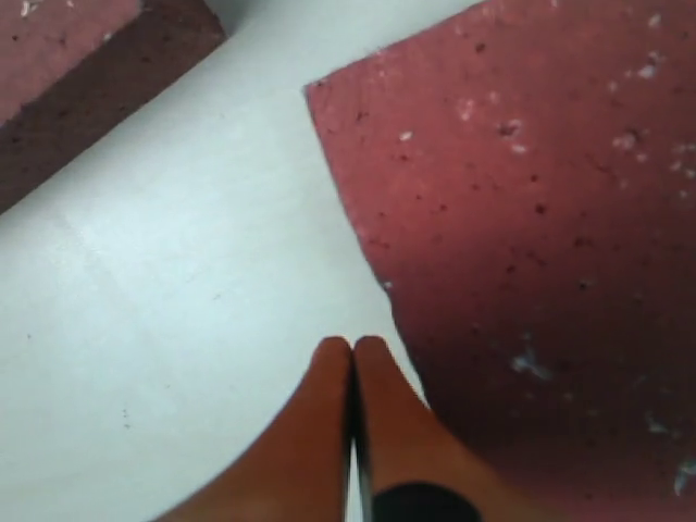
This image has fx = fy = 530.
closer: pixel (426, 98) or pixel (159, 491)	pixel (426, 98)
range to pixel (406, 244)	4.0 inches
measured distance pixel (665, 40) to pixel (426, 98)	1.6 inches
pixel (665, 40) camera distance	3.5 inches
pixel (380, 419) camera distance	3.2 inches
